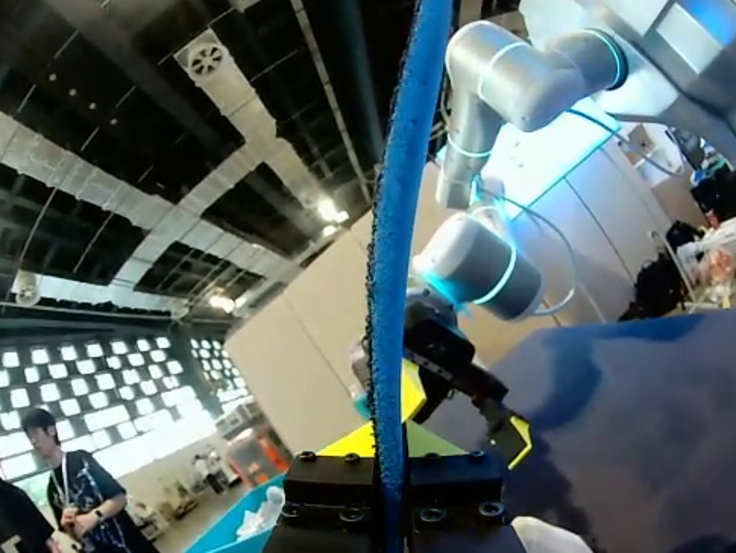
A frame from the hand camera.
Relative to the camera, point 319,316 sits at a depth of 8 ft.
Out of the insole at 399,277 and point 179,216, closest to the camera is the insole at 399,277.
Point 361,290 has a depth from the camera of 8 ft.
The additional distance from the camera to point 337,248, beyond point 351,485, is 8 ft.
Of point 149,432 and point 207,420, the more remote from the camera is point 207,420.
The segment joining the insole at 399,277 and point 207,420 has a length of 29 ft.
